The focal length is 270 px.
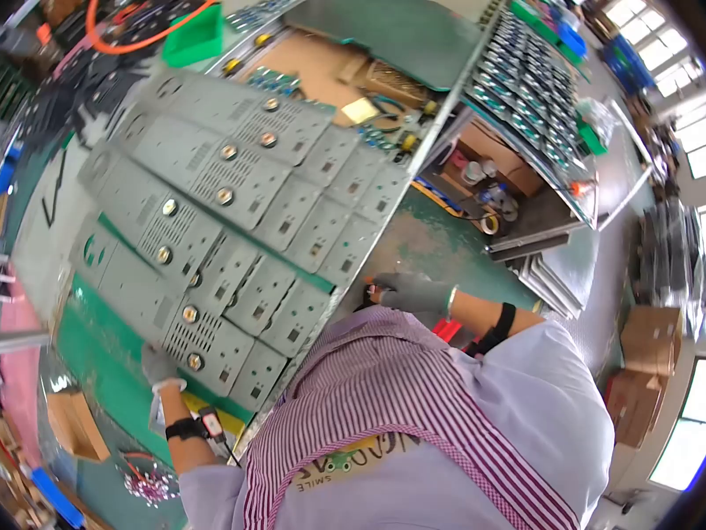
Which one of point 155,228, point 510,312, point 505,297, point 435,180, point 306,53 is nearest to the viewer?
point 510,312

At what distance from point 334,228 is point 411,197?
99.0 cm

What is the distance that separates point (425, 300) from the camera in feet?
1.22

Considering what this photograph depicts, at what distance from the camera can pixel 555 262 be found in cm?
138.0

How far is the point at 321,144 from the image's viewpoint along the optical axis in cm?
50.2

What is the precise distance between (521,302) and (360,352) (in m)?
1.58

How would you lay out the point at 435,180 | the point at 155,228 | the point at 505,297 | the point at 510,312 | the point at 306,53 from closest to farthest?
the point at 510,312
the point at 155,228
the point at 306,53
the point at 435,180
the point at 505,297

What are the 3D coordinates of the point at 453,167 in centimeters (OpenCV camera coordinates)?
(52.9, -50.5, 128.2)

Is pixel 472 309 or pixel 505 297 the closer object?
pixel 472 309

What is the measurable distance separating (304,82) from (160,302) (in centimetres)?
67.9

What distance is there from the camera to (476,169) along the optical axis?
3.744 ft

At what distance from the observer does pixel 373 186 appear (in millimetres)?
534

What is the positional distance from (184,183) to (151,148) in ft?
0.56

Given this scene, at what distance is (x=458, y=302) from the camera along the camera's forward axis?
13.99 inches

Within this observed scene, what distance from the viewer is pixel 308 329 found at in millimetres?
490

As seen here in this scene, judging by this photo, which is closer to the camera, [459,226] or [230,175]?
[230,175]

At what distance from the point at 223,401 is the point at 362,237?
1.475 feet

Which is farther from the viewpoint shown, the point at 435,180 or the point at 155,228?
the point at 435,180

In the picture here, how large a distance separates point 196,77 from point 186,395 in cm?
78.0

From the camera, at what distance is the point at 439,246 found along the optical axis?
1.40 meters

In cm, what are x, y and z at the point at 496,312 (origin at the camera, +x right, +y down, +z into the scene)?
(19.9, 6.5, 33.3)

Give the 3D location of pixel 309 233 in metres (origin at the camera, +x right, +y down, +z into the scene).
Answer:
(-0.083, -0.059, 0.508)

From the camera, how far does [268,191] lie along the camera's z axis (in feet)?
1.51
